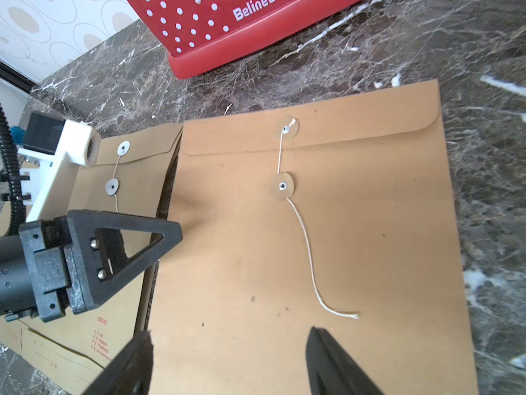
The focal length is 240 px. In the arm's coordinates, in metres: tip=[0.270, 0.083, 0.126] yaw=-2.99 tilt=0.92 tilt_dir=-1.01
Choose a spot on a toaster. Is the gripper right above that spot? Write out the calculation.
Toaster: pixel (223, 27)
Going straight down, the gripper lands at: (299, 322)
Error right in the picture ≈ -0.045 m
Error up in the picture ≈ 0.278 m
Picture right, in the arm's axes = (cos(yaw), sin(yaw)) = (cos(-2.99), sin(-2.99)) = (-0.989, -0.151)
Picture up, in the arm's axes = (-sin(yaw), cos(yaw)) = (0.151, -0.989)
Move = error right × picture right + error up × picture up = -0.045 × (-0.989, -0.151) + 0.278 × (0.151, -0.989) = (0.086, -0.268) m
New position = tip + move = (0.270, 0.083) + (0.086, -0.268) = (0.356, -0.185) m
Distance to move = √(0.086² + (-0.268)²) = 0.281 m
Lined up (within 0.02 m)? 0.281 ≥ 0.02, so no
